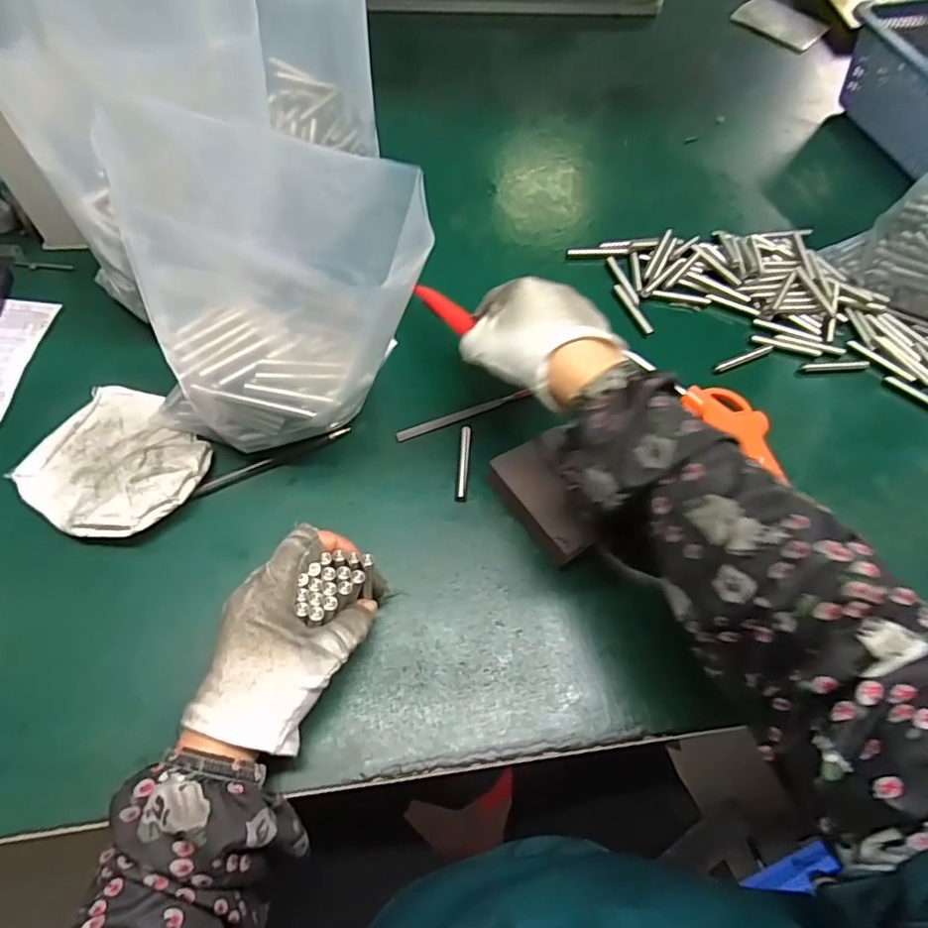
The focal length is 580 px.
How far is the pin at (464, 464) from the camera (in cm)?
40.9
